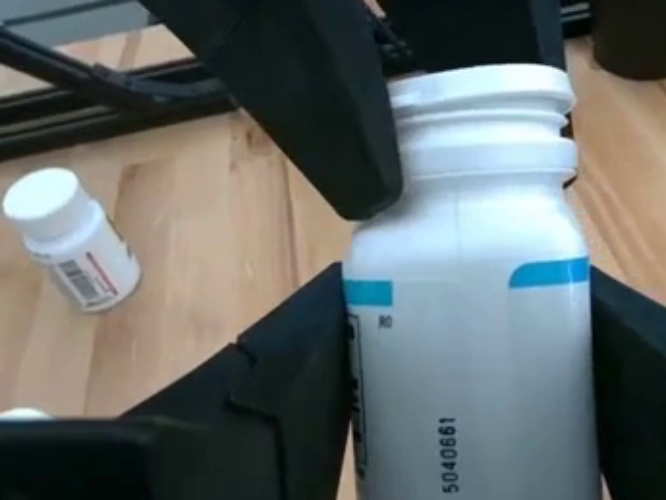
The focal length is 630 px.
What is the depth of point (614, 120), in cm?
50.7
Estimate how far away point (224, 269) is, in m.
0.440
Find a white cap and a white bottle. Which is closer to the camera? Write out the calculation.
White cap: at (47, 203), depth ≈ 36.8 cm
White bottle: at (466, 269), depth ≈ 8.1 cm
Comparison: 8.1 < 36.8
Answer: white bottle
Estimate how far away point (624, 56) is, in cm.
52.9
